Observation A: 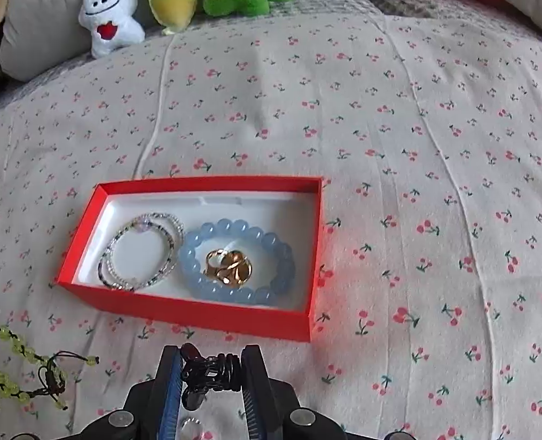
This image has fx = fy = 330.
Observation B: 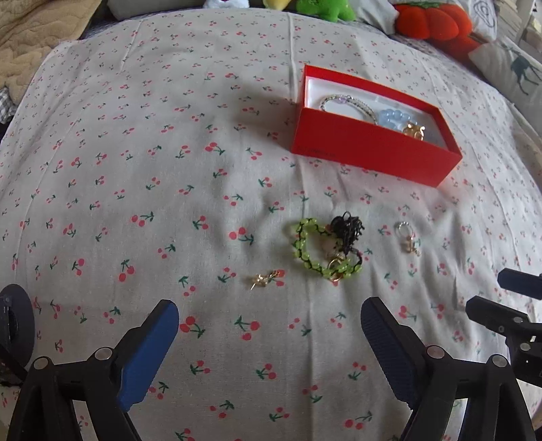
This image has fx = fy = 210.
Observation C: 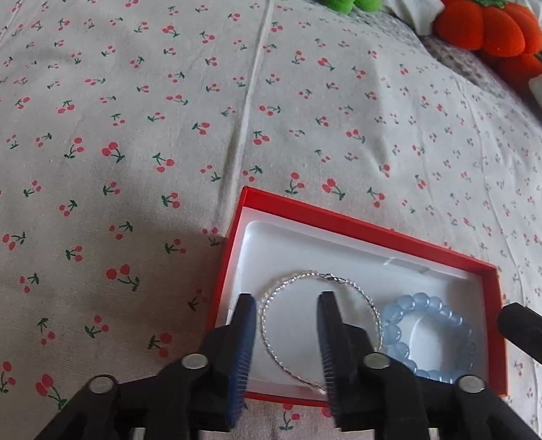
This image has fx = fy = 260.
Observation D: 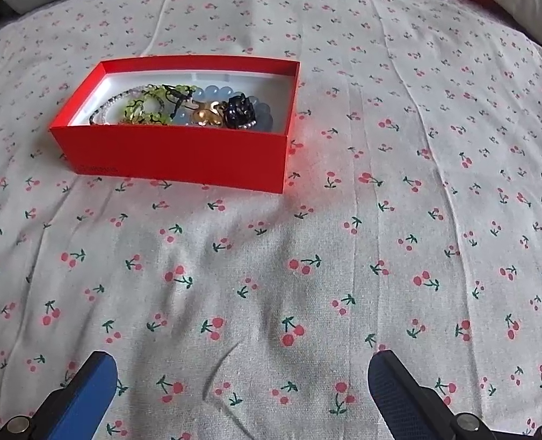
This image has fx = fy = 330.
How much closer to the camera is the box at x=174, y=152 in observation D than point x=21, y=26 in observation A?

0.309 m.

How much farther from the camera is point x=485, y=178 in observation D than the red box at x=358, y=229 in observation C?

0.088 m.

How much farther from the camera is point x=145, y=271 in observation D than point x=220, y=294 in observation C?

0.075 m.

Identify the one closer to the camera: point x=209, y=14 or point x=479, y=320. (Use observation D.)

Point x=479, y=320.

